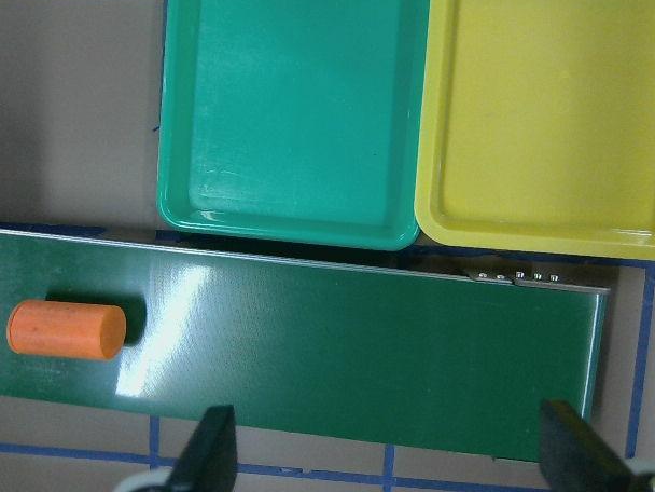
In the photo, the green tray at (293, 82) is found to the left of the gripper.
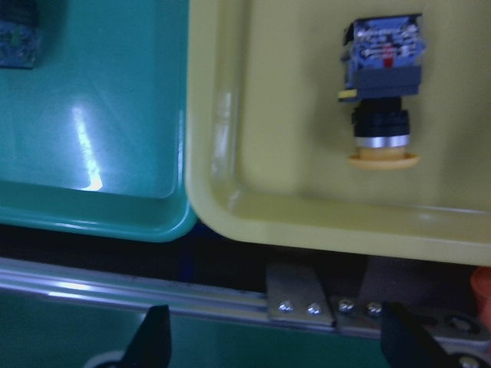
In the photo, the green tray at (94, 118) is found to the left of the gripper.
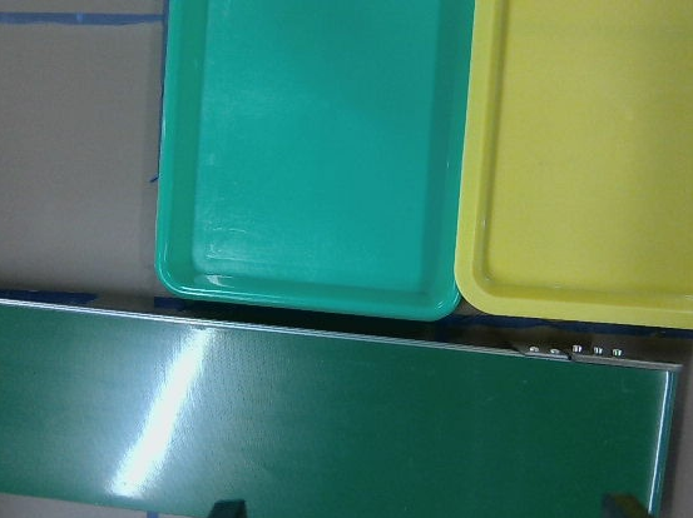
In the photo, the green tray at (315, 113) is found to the left of the gripper.
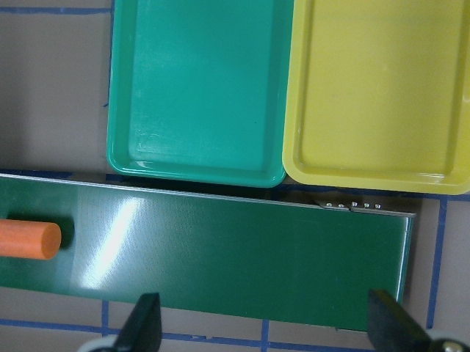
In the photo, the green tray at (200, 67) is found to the left of the gripper.
